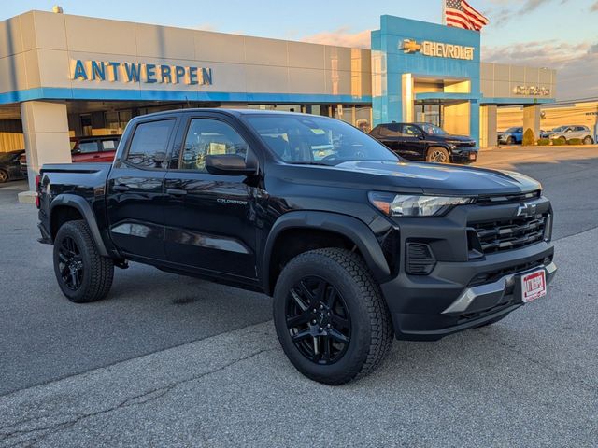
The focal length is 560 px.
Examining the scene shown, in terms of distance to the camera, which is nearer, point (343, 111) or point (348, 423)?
point (348, 423)

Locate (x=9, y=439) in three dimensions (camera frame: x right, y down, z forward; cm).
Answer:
(-160, 119, 307)

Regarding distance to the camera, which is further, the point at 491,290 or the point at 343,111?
the point at 343,111

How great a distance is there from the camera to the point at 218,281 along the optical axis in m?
4.52

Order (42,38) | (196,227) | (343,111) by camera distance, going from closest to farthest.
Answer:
(196,227) < (42,38) < (343,111)

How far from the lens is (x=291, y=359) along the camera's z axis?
12.5 ft

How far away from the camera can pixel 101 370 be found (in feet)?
13.1

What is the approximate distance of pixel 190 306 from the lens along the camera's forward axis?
5527mm

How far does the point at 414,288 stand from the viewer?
127 inches

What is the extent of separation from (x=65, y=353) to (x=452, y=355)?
2959 millimetres

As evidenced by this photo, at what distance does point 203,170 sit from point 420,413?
2.47m

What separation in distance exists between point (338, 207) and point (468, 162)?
17.6 metres

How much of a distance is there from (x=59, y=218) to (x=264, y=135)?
3.19 meters

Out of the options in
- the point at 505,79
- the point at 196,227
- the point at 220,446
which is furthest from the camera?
the point at 505,79

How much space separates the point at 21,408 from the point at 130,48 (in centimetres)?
1633

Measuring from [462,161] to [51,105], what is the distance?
44.4ft

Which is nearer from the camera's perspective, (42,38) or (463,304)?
(463,304)

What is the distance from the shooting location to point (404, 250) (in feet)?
10.7

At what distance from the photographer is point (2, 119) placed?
32.1m

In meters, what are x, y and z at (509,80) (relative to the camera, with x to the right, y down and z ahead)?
(14.15, -9.64, 37.38)

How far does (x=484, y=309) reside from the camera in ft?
11.0

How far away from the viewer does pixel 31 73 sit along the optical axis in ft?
52.7

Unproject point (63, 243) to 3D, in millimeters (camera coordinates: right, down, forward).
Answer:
(-2477, 201, 5840)
